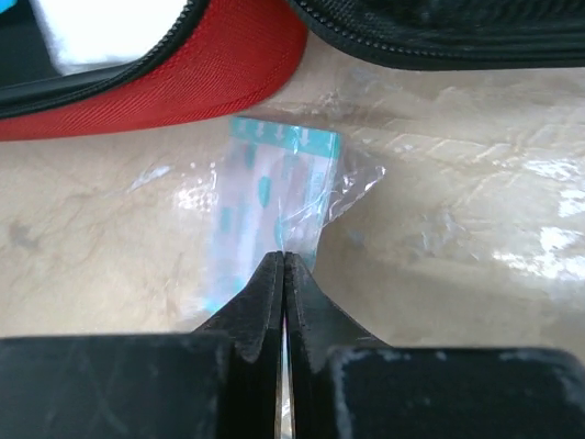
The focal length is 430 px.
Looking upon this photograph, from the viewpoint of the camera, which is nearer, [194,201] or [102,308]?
[194,201]

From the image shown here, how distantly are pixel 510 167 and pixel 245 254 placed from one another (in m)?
0.114

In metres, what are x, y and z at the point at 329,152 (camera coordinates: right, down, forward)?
(0.015, -0.027, 0.171)

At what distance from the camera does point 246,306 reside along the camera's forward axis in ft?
0.316

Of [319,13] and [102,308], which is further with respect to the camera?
[102,308]

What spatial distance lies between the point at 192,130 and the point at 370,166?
0.270 ft

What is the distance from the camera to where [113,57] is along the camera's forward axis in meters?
0.166

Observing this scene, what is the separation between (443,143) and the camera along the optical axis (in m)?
0.169

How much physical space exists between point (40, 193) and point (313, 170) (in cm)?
15.3

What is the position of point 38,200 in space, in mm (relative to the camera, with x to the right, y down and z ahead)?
(-136, -10, 229)

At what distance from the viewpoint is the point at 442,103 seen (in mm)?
166

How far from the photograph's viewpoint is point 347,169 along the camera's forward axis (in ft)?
0.593

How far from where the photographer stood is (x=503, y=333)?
0.176 metres

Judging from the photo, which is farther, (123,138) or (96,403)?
(123,138)

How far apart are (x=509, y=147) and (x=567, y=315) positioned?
2.74 inches

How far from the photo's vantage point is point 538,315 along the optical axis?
0.171m

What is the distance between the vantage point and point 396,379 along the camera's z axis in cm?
3.2

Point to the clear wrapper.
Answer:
(270, 189)
